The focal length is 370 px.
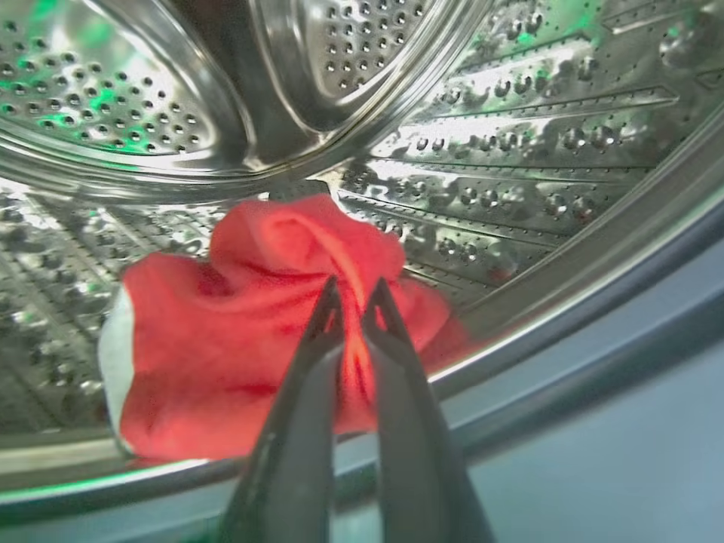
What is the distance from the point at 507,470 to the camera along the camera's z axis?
0.131m

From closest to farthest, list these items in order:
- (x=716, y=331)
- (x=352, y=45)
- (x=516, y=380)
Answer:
(x=716, y=331), (x=516, y=380), (x=352, y=45)

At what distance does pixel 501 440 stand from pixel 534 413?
0.051ft

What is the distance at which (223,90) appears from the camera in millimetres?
335

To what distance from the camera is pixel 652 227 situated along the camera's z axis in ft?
0.406

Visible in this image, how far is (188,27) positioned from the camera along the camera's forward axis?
0.961 ft

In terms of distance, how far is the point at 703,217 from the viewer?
11.4cm

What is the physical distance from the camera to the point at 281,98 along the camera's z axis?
13.90 inches

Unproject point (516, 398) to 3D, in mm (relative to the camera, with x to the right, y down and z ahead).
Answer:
(58, 48, 141)

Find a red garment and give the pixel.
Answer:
(223, 363)

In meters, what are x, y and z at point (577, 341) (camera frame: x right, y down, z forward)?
(0.077, 0.025, 0.133)

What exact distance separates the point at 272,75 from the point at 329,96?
58 mm

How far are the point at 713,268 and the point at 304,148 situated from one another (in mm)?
358

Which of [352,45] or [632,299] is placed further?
[352,45]

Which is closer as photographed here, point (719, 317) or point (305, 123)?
point (719, 317)

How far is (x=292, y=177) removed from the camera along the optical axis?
394 millimetres

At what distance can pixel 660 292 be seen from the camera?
0.399ft
